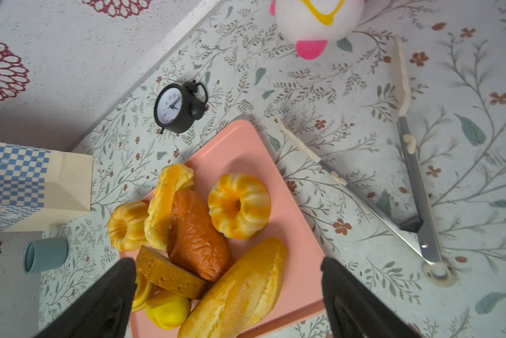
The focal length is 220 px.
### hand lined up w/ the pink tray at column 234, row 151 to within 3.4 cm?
No

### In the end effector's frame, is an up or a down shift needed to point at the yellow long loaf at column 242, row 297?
Down

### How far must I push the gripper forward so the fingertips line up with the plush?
23.6 cm

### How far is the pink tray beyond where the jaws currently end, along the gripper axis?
26.1 cm

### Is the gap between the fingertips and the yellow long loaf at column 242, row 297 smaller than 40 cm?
Yes

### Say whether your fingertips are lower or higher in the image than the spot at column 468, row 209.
Lower

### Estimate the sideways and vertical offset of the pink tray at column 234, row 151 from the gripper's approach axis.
1.3 cm to the right; 8.3 cm down

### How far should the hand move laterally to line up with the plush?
10.9 cm to the right

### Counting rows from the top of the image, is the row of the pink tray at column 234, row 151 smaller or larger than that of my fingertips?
Smaller

